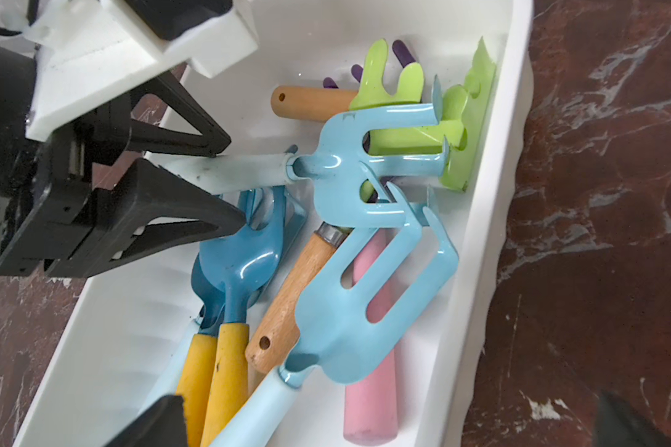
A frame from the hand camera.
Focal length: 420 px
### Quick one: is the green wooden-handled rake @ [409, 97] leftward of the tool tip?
No.

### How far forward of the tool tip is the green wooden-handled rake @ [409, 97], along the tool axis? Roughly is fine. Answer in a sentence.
Ignoring sideways offset, the green wooden-handled rake @ [409, 97] is ahead of the fingertips along the tool axis by 16 centimetres.

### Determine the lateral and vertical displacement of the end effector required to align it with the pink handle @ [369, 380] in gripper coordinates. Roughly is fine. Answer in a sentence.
In the tool frame, pointing the fingers straight at the pink handle @ [369, 380] calls for a shift of 1 centimetre left and 8 centimetres down.

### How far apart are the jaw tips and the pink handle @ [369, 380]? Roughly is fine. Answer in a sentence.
Right now, the pink handle @ [369, 380] is 11 centimetres from the gripper tips.

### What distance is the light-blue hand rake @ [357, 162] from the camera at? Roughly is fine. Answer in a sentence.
The camera is separated from the light-blue hand rake @ [357, 162] by 23 centimetres.

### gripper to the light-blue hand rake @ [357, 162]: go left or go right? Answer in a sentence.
The light-blue hand rake @ [357, 162] is positioned to the gripper's left.

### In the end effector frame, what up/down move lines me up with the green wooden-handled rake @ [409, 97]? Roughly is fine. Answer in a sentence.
The up/down move of the end effector in its own frame that lines it up with the green wooden-handled rake @ [409, 97] is 2 centimetres up.

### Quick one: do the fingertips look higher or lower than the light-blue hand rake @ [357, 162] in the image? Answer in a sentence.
The fingertips are lower in the image.

